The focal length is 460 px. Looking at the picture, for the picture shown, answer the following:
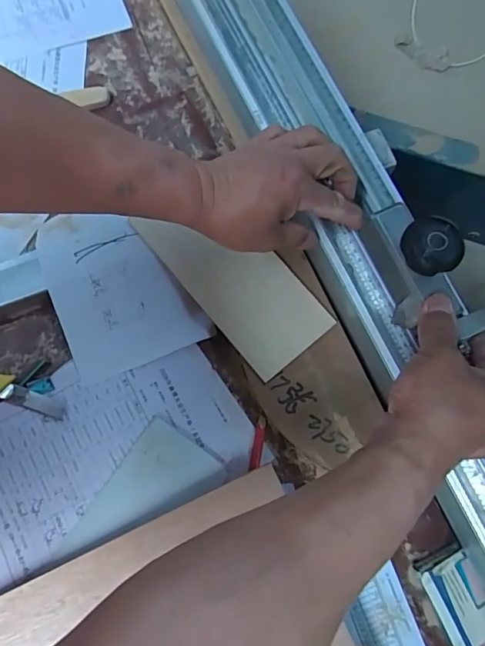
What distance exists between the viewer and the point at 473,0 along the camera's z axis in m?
1.444

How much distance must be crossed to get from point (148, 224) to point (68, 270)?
3.87 inches

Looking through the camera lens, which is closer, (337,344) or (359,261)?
(359,261)

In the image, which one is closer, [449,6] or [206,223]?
[206,223]

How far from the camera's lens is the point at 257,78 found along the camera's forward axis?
0.479 metres

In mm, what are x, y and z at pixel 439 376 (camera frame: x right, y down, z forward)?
(137, 37, 321)

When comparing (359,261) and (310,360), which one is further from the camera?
(310,360)

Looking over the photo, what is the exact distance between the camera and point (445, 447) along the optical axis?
29.0cm

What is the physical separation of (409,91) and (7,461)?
1.706 m

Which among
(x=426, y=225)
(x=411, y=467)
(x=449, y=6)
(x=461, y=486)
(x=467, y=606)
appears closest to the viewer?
(x=411, y=467)

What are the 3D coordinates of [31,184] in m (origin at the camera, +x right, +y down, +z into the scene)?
(-0.131, -0.087, 0.289)

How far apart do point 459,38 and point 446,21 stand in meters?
0.069

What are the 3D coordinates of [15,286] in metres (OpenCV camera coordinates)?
(-0.242, -0.039, 0.493)

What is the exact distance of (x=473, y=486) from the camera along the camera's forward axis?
402 mm

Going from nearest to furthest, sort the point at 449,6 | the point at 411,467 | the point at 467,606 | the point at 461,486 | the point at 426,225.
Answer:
the point at 411,467, the point at 426,225, the point at 461,486, the point at 467,606, the point at 449,6

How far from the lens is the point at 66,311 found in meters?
0.503

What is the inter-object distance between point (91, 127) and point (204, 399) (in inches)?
11.60

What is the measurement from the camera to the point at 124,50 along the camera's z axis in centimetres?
59.2

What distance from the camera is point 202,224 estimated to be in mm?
377

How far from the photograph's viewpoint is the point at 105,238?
508 mm

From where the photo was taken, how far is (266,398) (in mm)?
483

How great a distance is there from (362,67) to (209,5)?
133.3cm

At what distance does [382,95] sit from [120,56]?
133.9 centimetres
